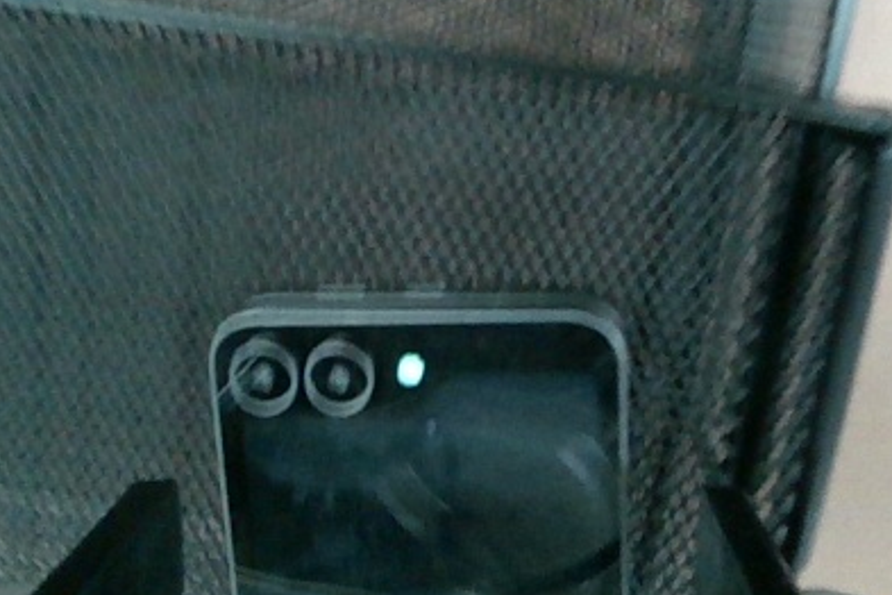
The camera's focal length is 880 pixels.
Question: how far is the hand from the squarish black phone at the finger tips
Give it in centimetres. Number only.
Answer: 1.0

